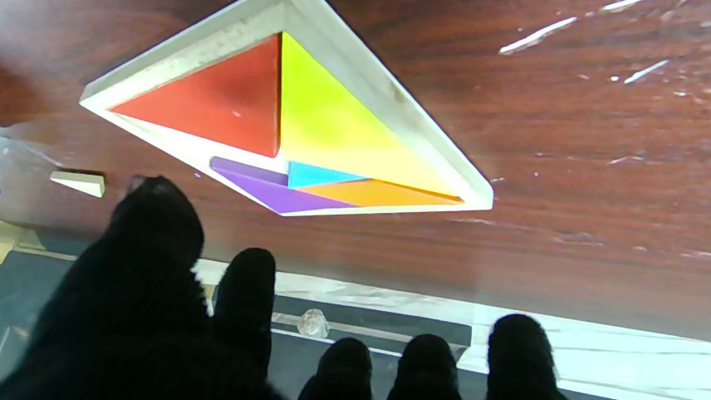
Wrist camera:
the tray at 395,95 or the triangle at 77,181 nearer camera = the tray
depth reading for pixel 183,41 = 16.8 centimetres
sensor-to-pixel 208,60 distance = 16.9 centimetres
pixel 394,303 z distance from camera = 52.8 centimetres
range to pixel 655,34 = 14.5 centimetres
